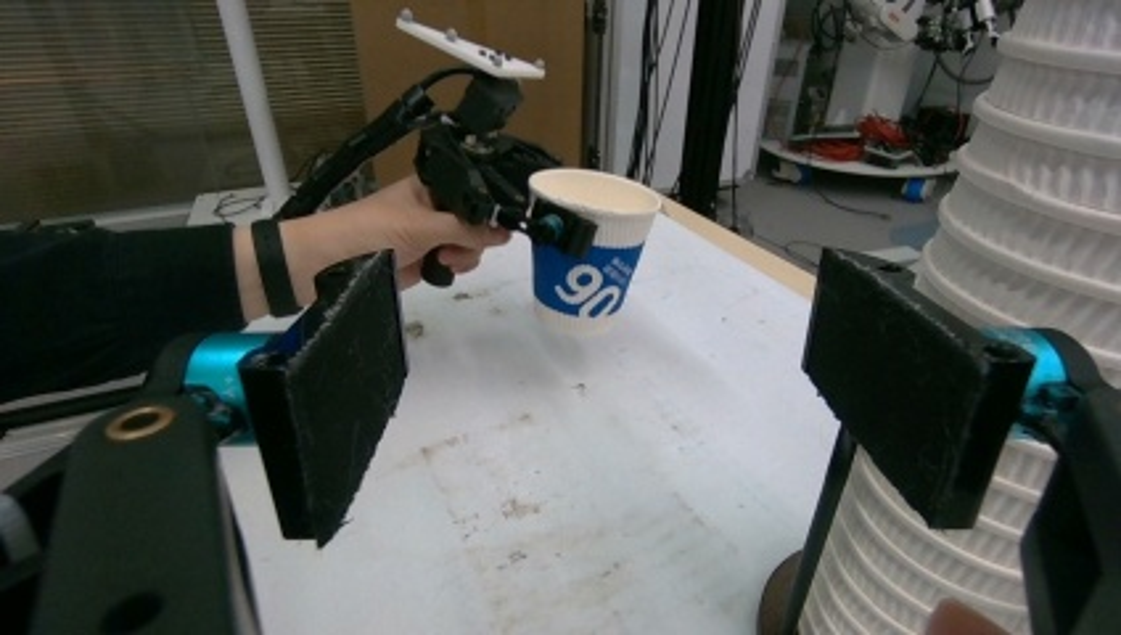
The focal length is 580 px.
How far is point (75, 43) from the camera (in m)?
2.024
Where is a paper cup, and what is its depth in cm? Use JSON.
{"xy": [582, 284], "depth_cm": 35.8}
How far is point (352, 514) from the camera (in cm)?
32.1
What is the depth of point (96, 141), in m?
2.167
